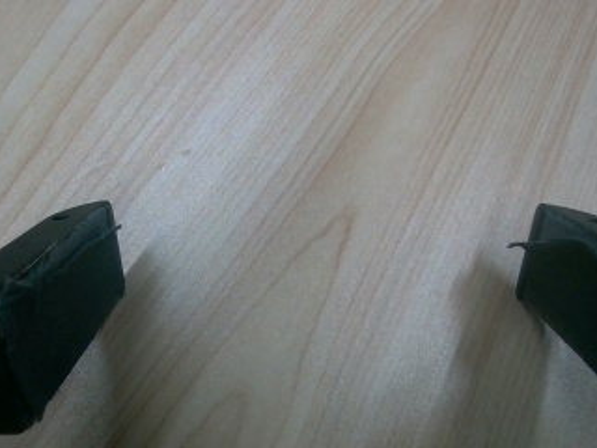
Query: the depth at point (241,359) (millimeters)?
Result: I'd say 90 mm.
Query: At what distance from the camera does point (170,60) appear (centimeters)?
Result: That's 12.2 cm.
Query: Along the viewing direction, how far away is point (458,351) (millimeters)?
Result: 92 mm or so.
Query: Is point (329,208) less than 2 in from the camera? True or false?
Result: false
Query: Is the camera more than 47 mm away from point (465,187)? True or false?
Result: true
